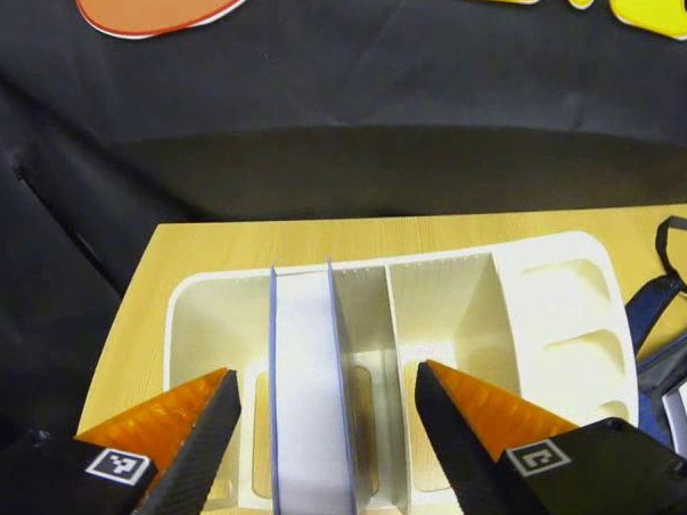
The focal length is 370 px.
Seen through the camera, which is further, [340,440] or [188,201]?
[188,201]

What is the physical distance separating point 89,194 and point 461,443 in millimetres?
664

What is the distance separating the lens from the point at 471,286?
0.933ft

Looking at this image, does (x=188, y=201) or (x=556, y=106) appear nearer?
(x=556, y=106)

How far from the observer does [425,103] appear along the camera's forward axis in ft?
1.208

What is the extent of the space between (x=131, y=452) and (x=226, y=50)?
1.345ft

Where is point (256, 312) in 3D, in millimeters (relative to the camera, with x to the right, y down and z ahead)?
(-69, 52, 284)

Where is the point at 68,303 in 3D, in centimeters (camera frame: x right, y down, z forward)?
(-55.6, 12.6, 58.0)

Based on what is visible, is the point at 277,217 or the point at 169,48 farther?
the point at 277,217

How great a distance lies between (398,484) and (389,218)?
401 millimetres

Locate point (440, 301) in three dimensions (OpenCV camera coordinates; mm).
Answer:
(83, 44, 301)

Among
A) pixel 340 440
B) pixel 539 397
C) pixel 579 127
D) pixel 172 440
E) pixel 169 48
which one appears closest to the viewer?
pixel 172 440

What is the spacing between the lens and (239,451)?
31.5 centimetres

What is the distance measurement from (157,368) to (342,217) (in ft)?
1.160

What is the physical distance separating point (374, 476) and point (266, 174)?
1.416ft

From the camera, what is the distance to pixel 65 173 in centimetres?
46.9

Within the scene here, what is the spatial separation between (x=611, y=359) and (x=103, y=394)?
1.793 ft

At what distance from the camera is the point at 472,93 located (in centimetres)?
35.3

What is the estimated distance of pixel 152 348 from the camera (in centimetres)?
40.9

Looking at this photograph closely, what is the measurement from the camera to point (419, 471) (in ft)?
0.969

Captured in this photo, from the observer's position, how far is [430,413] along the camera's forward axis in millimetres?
135

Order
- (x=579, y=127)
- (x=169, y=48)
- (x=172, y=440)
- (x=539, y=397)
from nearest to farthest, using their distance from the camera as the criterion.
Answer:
(x=172, y=440) < (x=539, y=397) < (x=169, y=48) < (x=579, y=127)

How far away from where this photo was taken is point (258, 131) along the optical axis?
0.405m
